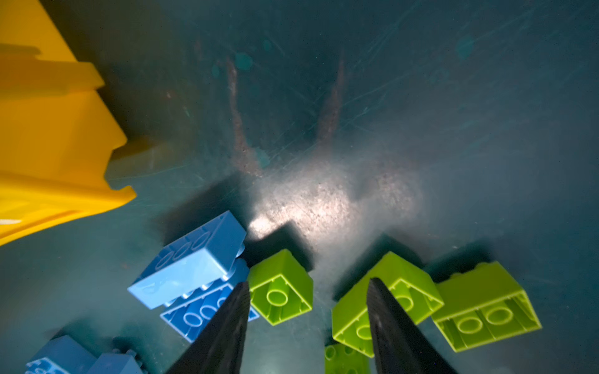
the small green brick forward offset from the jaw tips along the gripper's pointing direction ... 2.1 cm
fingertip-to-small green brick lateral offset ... left 1.1 cm
